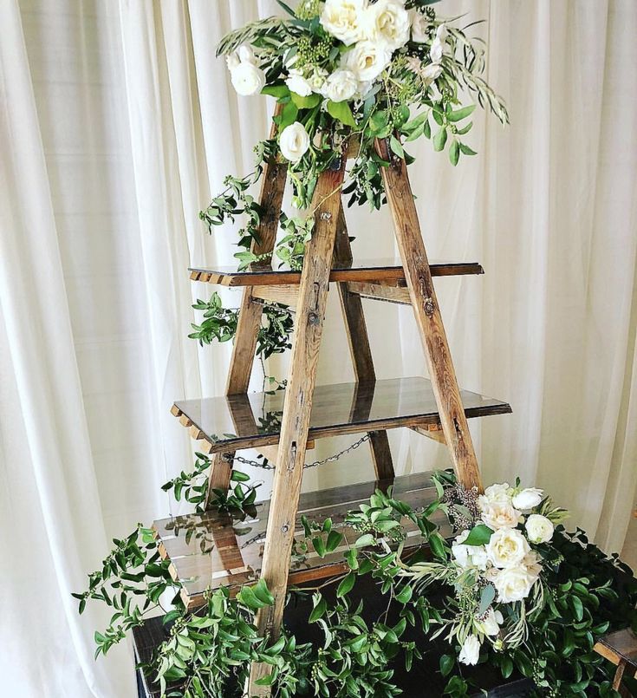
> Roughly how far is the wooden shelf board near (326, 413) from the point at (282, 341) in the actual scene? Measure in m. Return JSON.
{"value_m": 0.29}
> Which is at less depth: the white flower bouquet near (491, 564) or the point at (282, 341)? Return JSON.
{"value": "white flower bouquet near (491, 564)"}
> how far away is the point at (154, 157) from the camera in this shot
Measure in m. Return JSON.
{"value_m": 2.18}
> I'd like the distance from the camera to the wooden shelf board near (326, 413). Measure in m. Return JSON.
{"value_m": 1.97}
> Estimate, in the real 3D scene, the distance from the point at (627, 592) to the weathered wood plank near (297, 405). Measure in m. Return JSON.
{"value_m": 1.01}
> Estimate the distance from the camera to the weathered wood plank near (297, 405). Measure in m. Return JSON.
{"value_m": 1.79}
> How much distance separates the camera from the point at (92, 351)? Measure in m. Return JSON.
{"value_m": 2.31}
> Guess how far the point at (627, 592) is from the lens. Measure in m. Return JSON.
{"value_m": 2.28}
